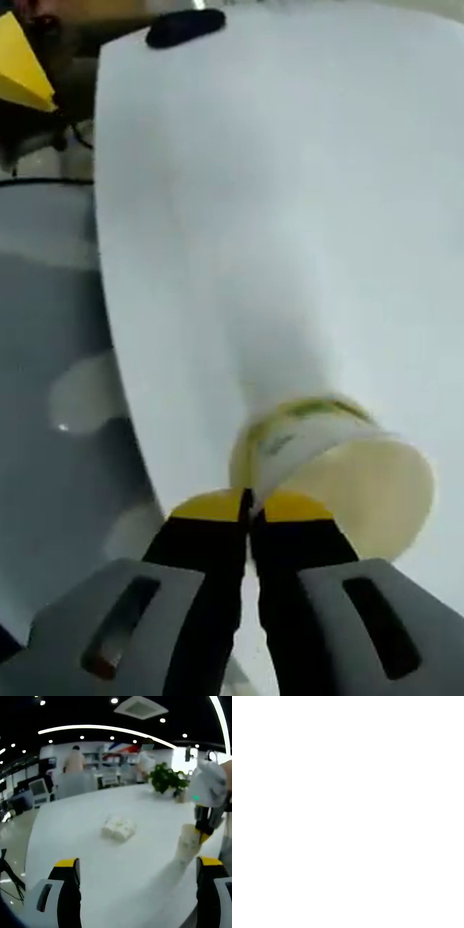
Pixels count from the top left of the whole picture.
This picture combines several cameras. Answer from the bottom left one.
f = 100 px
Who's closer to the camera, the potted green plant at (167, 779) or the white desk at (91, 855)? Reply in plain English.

Between the potted green plant at (167, 779) and the white desk at (91, 855), the lens is nearest to the white desk.

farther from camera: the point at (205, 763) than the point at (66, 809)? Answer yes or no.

No.

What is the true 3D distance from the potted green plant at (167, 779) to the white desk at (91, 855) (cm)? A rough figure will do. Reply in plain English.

From the potted green plant at (167, 779) to the white desk at (91, 855) it is 72 cm.

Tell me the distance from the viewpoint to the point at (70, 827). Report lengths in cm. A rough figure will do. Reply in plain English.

The point at (70, 827) appears at a camera distance of 50 cm.

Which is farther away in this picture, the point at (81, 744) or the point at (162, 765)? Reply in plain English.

Ranking the point at (81, 744) and the point at (162, 765) by depth, the farther comes out as the point at (81, 744).

